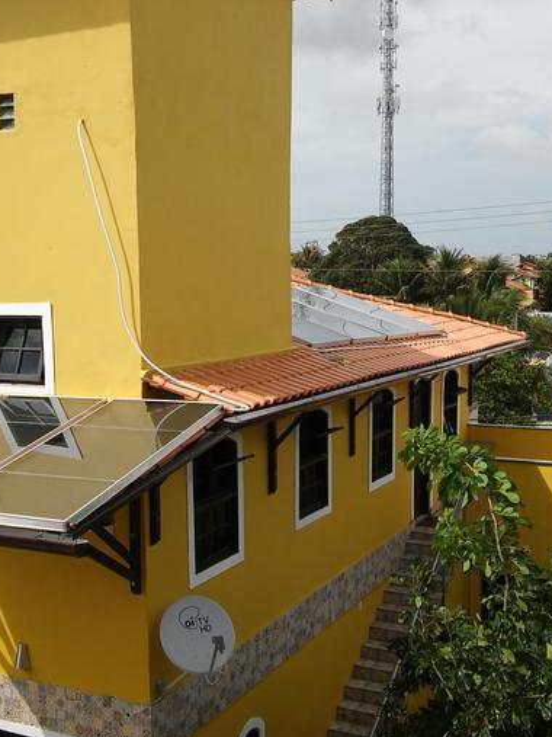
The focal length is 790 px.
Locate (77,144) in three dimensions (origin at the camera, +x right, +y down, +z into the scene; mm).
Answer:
(-2120, -2388, 8520)

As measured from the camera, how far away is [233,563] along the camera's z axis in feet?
30.2

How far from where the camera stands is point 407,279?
50272 mm

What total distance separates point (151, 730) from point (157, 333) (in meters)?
4.08

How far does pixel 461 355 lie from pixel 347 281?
58.1m

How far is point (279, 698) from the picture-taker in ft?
33.6

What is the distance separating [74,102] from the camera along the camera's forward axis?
334 inches

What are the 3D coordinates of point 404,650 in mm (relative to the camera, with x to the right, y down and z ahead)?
(1376, 3017, 8339)

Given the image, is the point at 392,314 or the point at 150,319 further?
the point at 392,314

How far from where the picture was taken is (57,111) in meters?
8.60

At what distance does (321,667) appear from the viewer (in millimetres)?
11431

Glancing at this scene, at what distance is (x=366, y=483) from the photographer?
13.1 metres

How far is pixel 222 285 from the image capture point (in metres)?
9.79

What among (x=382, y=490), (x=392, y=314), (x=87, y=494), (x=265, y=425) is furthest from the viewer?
(x=392, y=314)

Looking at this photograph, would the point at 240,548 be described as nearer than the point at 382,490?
Yes

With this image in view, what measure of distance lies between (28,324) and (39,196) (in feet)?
4.79

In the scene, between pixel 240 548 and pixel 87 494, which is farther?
pixel 240 548

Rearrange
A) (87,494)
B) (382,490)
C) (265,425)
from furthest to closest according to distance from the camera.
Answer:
(382,490), (265,425), (87,494)

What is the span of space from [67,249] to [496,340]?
36.6 feet

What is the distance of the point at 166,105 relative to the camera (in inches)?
344

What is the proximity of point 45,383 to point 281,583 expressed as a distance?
4.00 m

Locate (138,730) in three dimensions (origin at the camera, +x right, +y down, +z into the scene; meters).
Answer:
(-1.37, 3.60, 7.75)

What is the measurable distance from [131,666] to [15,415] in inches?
114
